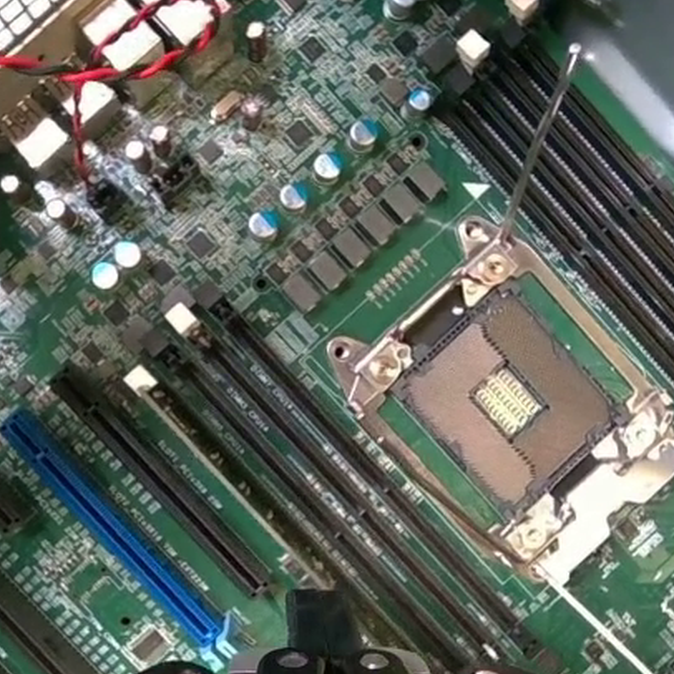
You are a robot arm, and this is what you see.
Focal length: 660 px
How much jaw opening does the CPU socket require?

Side to side, the width of the CPU socket is about 87 mm.

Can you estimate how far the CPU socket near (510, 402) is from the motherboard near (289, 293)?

The motherboard and the CPU socket are 78 mm apart.

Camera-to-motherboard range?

The motherboard has a depth from the camera of 198 mm.

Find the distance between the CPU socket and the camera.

The picture puts the CPU socket at a depth of 207 mm.

